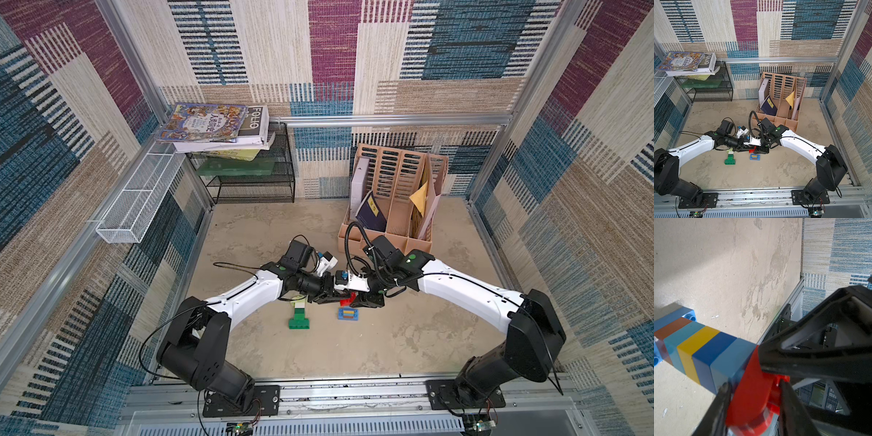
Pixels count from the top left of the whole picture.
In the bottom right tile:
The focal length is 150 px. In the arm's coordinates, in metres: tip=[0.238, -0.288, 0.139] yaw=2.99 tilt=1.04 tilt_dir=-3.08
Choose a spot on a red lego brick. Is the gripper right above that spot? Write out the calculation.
Red lego brick: pixel (749, 406)
Going straight down, the gripper lands at: (757, 389)
Error right in the picture: about -0.015 m
Error up in the picture: about 0.003 m
Picture right, in the arm's axes = (cos(yaw), sin(yaw)) = (cos(2.99), sin(2.99)) = (-0.989, 0.151)
Picture up, in the arm's axes = (-sin(yaw), cos(yaw)) = (-0.151, -0.989)
Move = error right * picture right + error up * picture up = -0.015 * (-0.989, 0.151) + 0.003 * (-0.151, -0.989) = (0.014, -0.005) m
New position = tip + move = (0.238, -0.288) + (0.014, -0.005) = (0.252, -0.293) m
Length of the move = sqrt(0.014^2 + (-0.005)^2) = 0.015 m
Lined up (within 0.02 m)? 0.015 < 0.02, so yes
